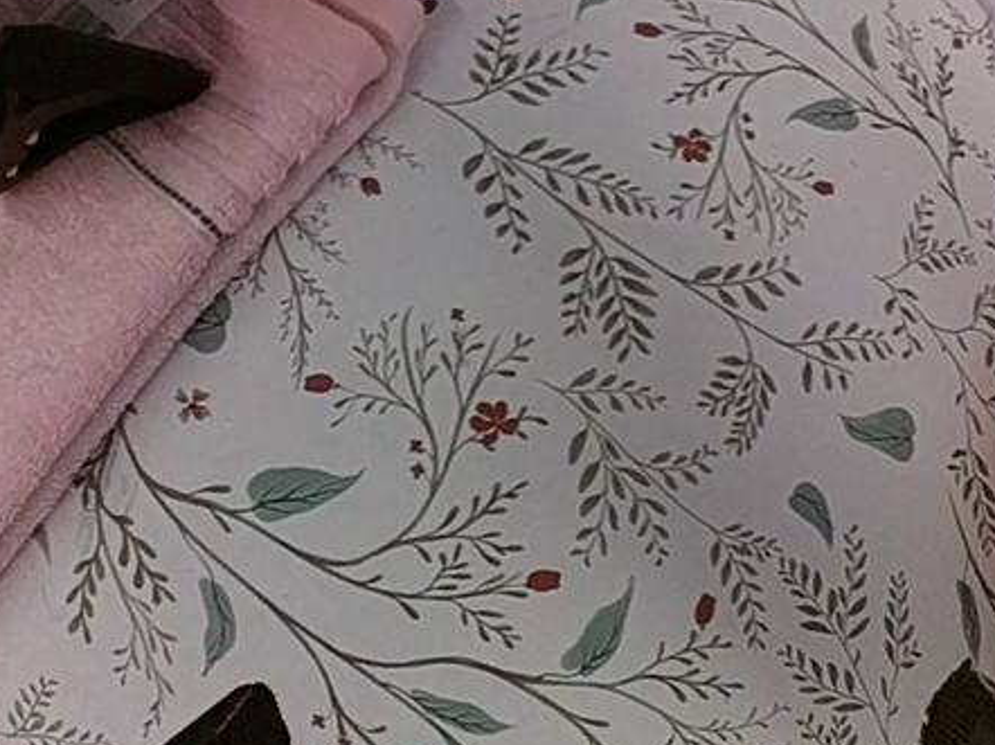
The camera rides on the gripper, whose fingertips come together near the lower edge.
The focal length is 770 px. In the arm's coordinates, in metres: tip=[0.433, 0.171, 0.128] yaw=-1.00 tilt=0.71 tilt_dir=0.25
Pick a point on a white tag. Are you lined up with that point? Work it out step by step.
White tag: at (111, 1)
Where the gripper would land if it went straight down: (497, 619)
Offset right in the image ~ -0.130 m
Offset up in the image ~ 0.181 m
Image right, in the arm's axes = (cos(yaw), sin(yaw)) = (cos(-1.00), sin(-1.00)) = (0.540, -0.841)
Image up, in the arm's axes = (-sin(yaw), cos(yaw)) = (0.841, 0.540)
Move = offset right * image right + offset up * image up = -0.130 * (0.540, -0.841) + 0.181 * (0.841, 0.540) = (0.082, 0.207) m
New position = tip + move = (0.433, 0.171) + (0.082, 0.207) = (0.515, 0.378) m
Length of the move = sqrt(0.082**2 + 0.207**2) = 0.223 m
Lined up (within 0.02 m)? 0.223 >= 0.02, so no
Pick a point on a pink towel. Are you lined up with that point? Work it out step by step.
Pink towel: at (25, 311)
Where the gripper would land if it went straight down: (497, 619)
Offset right in the image ~ -0.138 m
Offset up in the image ~ 0.080 m
Image right, in the arm's axes = (cos(yaw), sin(yaw)) = (cos(-1.00), sin(-1.00)) = (0.540, -0.841)
Image up, in the arm's axes = (-sin(yaw), cos(yaw)) = (0.841, 0.540)
Move = offset right * image right + offset up * image up = -0.138 * (0.540, -0.841) + 0.080 * (0.841, 0.540) = (-0.007, 0.159) m
New position = tip + move = (0.433, 0.171) + (-0.007, 0.159) = (0.426, 0.330) m
Length of the move = sqrt((-0.007)**2 + 0.159**2) = 0.159 m
Lined up (within 0.02 m)? 0.159 >= 0.02, so no
